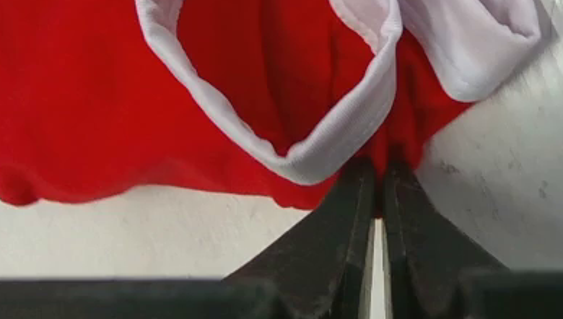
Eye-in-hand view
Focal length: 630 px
**Question:** Give the depth of the surface at 529,134 relative to the camera. Answer in mm. Digits only.
**Answer:** 127

**Question:** For the log: distance between the surface at 455,130 and the surface at 185,221, in mm? Digits only.
**Answer:** 111

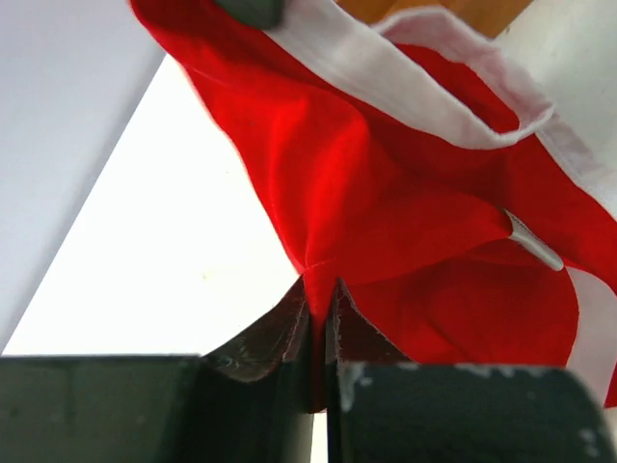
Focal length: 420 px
**Question:** Give the depth of the surface at 42,302 relative to the camera. Answer in mm. Digits only.
**Answer:** 610

**Question:** For the log: distance between the surface at 599,210 and the surface at 99,47, in mm? Digits only.
**Answer:** 515

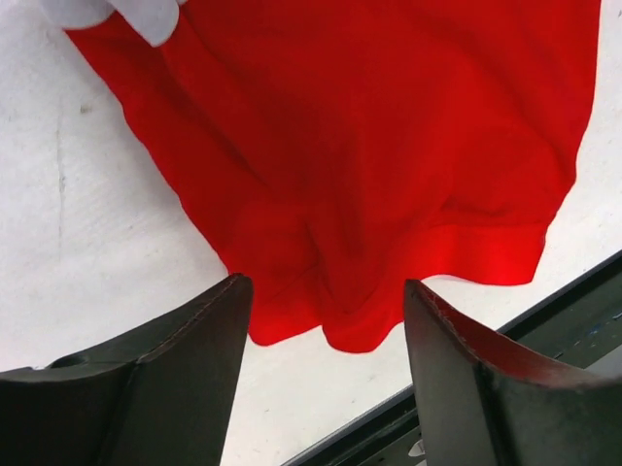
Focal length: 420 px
**Question:** Give the depth of the surface at 294,83 relative to the camera. Answer in mm. Digits only.
**Answer:** 142

**Question:** For the log: distance between the surface at 294,83 and the surface at 600,261, in mm? Digits only.
**Answer:** 295

